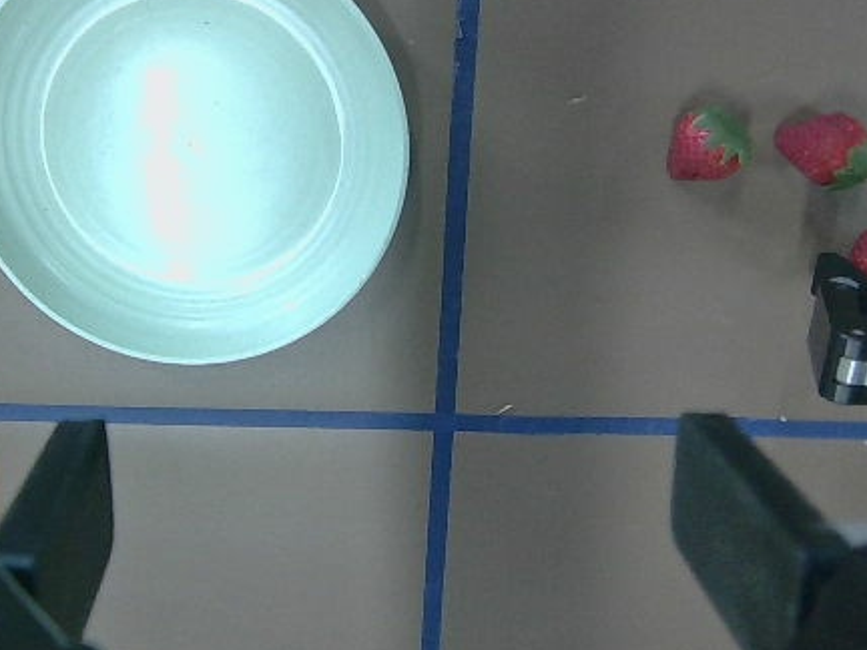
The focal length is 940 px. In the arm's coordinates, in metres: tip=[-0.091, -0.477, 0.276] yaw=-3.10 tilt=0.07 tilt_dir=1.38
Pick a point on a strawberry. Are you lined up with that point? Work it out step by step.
Strawberry: at (831, 149)
Going straight down, the gripper lands at: (371, 133)
Offset right in the image ~ 0.192 m
Offset up in the image ~ -0.006 m
Image right, in the arm's axes = (cos(yaw), sin(yaw)) = (cos(-3.10), sin(-3.10)) = (-0.999, -0.042)
Image up, in the arm's axes = (-sin(yaw), cos(yaw)) = (0.042, -0.999)
Move = offset right * image right + offset up * image up = 0.192 * (-0.999, -0.042) + (-0.006) * (0.042, -0.999) = (-0.192, -0.002) m
New position = tip + move = (-0.091, -0.477) + (-0.192, -0.002) = (-0.283, -0.479) m
Length of the move = sqrt((-0.192)**2 + (-0.002)**2) = 0.192 m
Lined up (within 0.02 m)? 0.192 >= 0.02, so no
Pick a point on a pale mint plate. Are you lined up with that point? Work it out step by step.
Pale mint plate: at (183, 135)
Going straight down, the gripper lands at: (371, 133)
Offset right in the image ~ -0.085 m
Offset up in the image ~ -0.001 m
Image right, in the arm's axes = (cos(yaw), sin(yaw)) = (cos(-3.10), sin(-3.10)) = (-0.999, -0.042)
Image up, in the arm's axes = (-sin(yaw), cos(yaw)) = (0.042, -0.999)
Move = offset right * image right + offset up * image up = -0.085 * (-0.999, -0.042) + (-0.001) * (0.042, -0.999) = (0.085, 0.005) m
New position = tip + move = (-0.091, -0.477) + (0.085, 0.005) = (-0.006, -0.472) m
Length of the move = sqrt(0.085**2 + 0.005**2) = 0.085 m
Lined up (within 0.02 m)? 0.085 >= 0.02, so no
